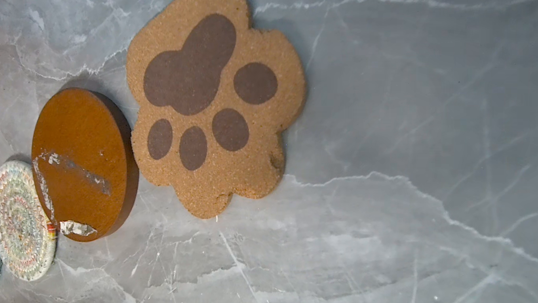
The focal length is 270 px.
Width-wise, the tan paw-print coaster seen at <216, 75> comes in at 11.6 cm.
Looking at the scuffed brown wooden disc seen at <84, 164> and the tan paw-print coaster seen at <216, 75>, the camera sits closer to the tan paw-print coaster.
